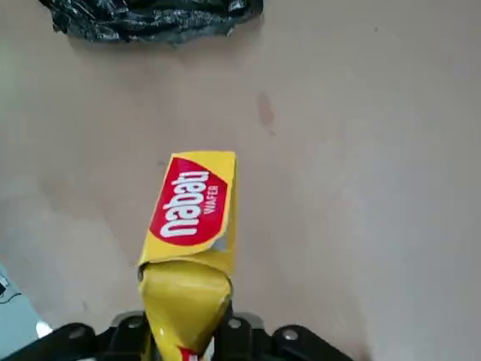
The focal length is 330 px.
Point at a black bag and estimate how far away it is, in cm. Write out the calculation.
Location: (95, 13)
Edge pixels: (51, 13), (260, 13)
Size in pixels = 260 − 51 = 209 px
Actual size ≈ 29.6 cm
Distance = focal length × actual size / size in pixels = 330 × 29.6 / 209 = 46.7 cm
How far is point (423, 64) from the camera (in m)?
0.477
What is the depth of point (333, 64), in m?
0.497
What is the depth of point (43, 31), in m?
0.546
